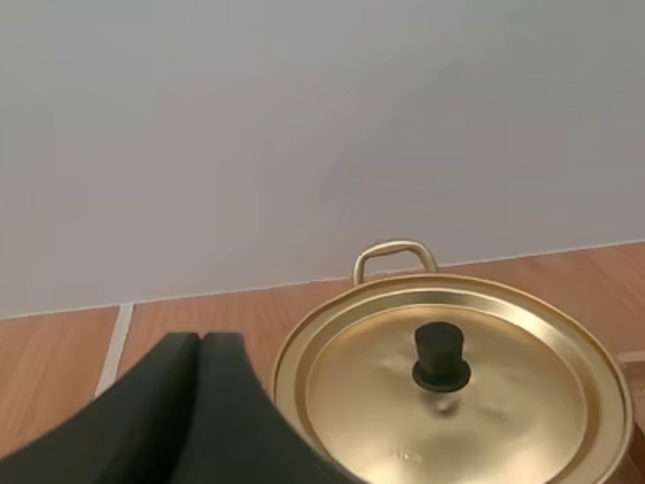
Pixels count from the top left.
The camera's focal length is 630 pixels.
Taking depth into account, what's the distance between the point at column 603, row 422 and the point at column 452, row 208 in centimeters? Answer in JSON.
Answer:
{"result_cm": 24.1}
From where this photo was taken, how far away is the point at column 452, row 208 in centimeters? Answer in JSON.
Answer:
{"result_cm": 50.6}
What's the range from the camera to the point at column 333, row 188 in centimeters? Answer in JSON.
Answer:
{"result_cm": 48.8}
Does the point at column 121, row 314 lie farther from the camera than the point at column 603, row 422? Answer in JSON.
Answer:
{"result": true}
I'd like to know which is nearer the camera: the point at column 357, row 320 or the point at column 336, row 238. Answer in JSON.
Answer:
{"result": "point at column 357, row 320"}
